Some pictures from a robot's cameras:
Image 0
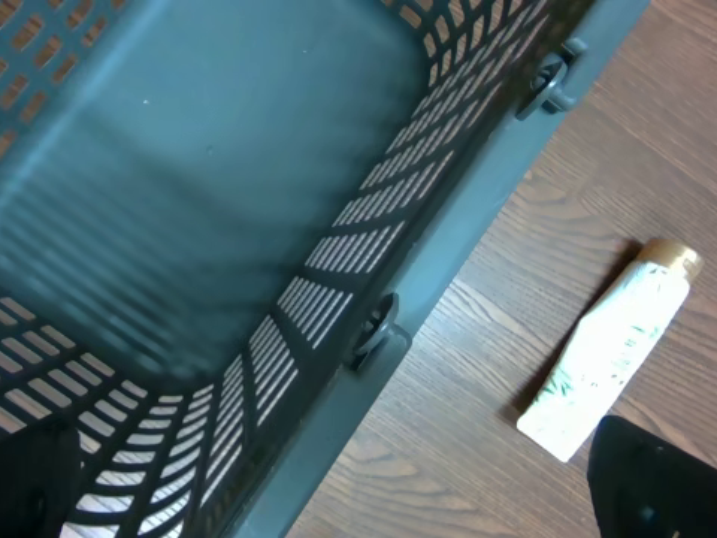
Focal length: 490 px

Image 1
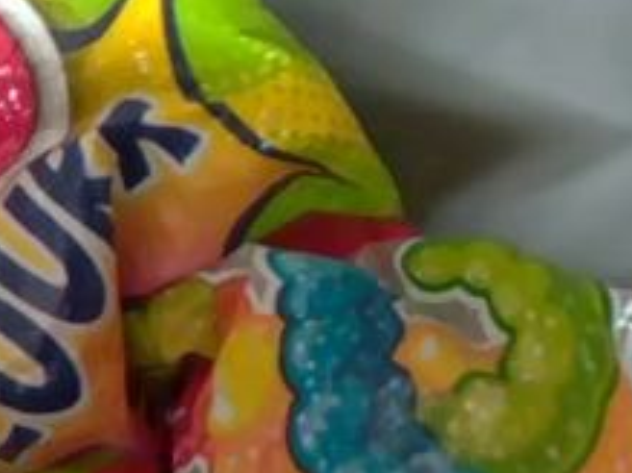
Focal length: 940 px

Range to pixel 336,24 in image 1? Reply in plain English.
Approximately 5.2 inches.
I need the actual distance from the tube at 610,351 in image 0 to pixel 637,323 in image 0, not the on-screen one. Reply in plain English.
Roughly 1.3 inches.
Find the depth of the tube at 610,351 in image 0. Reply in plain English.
17.3 inches from the camera.
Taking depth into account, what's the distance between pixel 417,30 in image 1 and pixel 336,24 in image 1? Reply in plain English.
I get 0.5 inches.
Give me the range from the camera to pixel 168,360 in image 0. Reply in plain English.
Close to 15.7 inches.
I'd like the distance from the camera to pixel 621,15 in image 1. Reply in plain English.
Maybe 5.4 inches.
